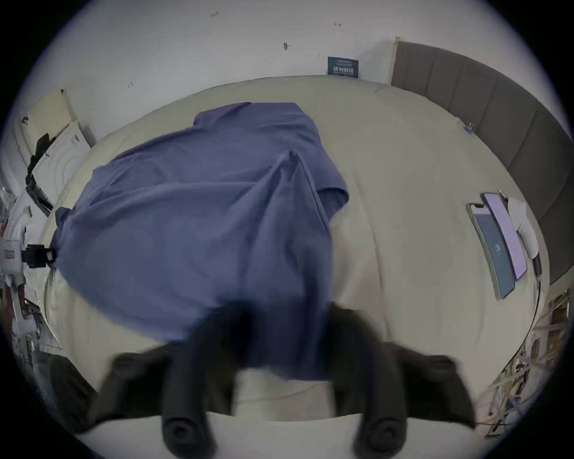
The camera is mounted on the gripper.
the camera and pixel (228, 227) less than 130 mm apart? No.
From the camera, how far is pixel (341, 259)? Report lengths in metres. 0.126 m.
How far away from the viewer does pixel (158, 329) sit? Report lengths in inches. 5.4 in.
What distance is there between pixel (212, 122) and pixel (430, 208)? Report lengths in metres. 0.426 m.
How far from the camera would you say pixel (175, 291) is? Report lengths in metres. 0.163 m.
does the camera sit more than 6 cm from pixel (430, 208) Yes.
